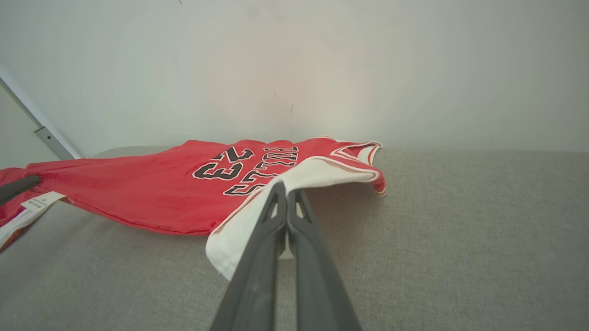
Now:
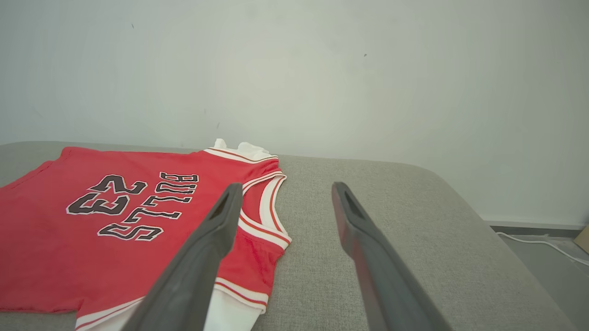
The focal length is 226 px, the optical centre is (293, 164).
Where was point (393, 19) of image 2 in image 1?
out of view
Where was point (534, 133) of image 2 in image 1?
out of view
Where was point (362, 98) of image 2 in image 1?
[529, 37]
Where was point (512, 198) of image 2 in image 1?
out of view
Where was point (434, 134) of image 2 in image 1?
out of view
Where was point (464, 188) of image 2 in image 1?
out of view
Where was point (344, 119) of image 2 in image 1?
[489, 78]
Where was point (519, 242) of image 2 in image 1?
out of view
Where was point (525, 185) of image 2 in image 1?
out of view
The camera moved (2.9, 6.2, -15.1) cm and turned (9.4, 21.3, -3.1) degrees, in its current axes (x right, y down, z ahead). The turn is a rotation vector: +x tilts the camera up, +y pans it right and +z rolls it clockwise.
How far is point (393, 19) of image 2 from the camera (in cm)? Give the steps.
Match in image 1: out of view, so can't triangulate
Depth by eye: about 49.5 cm
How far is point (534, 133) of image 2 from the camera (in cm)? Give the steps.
Match in image 1: out of view, so can't triangulate
Depth by eye: about 58.9 cm
